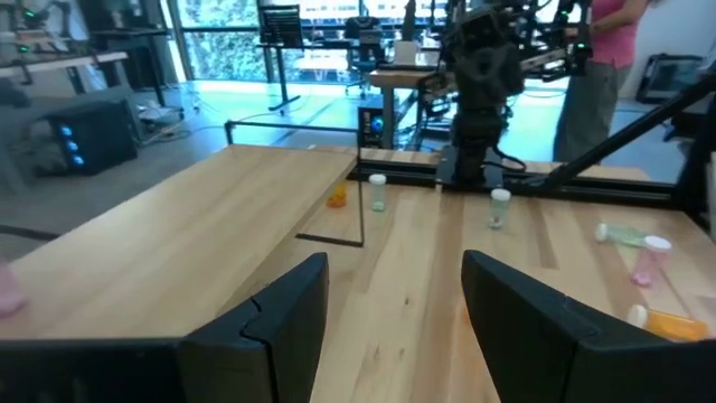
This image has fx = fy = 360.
Is the spot at pixel (317,221) nearer the camera than the spot at pixel (441,316) is?
No.
In this picture, how far from the camera is the spot at pixel (445,330)? (Unit: mm)
407
Looking at this photo, what's the depth of the spot at pixel (92,216)? (Unit: mm)
2336
Could you estimate how far the spot at pixel (537,122) is from the camera? (Unit: mm)
3379
Could you work out the distance between the spot at pixel (92,216) and the spot at pixel (537,122)? (Unit: mm)
3659
Give the depth of the spot at pixel (566,43) relative to the camera. (Unit: mm)
433
Distance of the spot at pixel (331,310) from the lens? (Unit: mm)
438
I want to know how far the spot at pixel (566,43) is from the spot at pixel (331,310). (Unit: mm)
430
